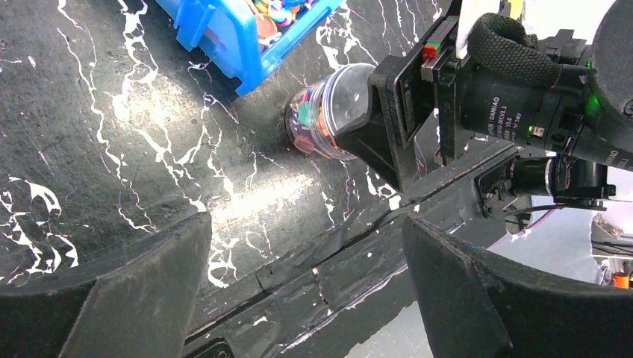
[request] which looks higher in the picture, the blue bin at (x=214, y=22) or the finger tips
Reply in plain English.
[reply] In the picture, the blue bin at (x=214, y=22) appears higher than the finger tips.
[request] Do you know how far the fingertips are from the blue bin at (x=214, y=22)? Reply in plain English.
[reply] Distance from the fingertips to the blue bin at (x=214, y=22): 167 mm.
